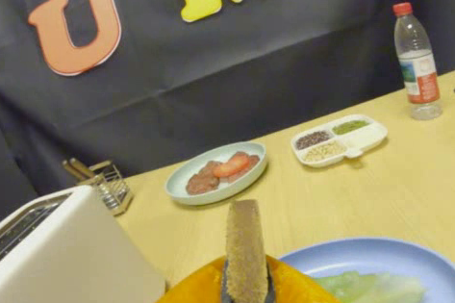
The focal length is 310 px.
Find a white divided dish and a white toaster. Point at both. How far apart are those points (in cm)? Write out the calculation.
White divided dish: pixel (364, 138), depth ≈ 51.7 cm
White toaster: pixel (52, 277), depth ≈ 14.7 cm
Gap in the image plane ≈ 33.3 cm
Depth gap = 51.7 - 14.7 = 37.0 cm
Total distance = √(gap in the image plane² + depth gap²) = √(33.3² + 37.0²) = 49.8 cm
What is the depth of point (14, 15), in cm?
72.7
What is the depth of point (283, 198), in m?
0.44
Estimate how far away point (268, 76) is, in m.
0.83
